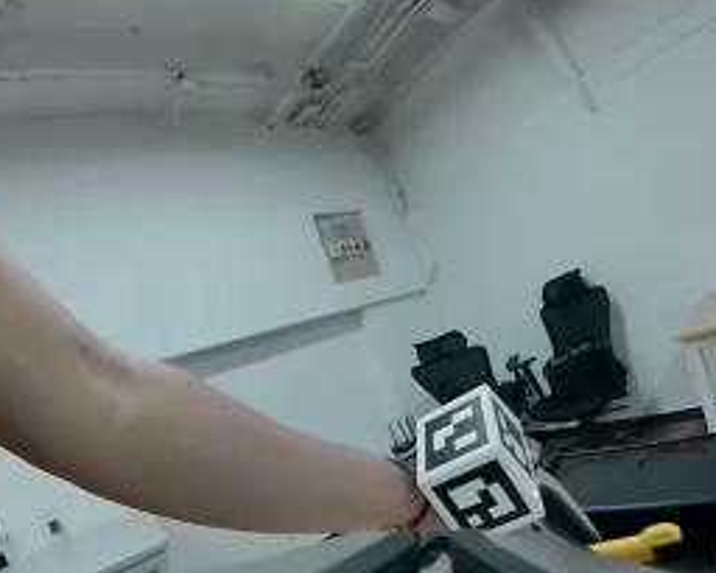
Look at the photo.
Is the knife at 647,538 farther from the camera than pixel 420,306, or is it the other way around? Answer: pixel 420,306
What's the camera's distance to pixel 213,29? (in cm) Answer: 232 cm
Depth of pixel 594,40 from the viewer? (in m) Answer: 2.02 m
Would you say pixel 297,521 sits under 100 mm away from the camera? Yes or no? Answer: no
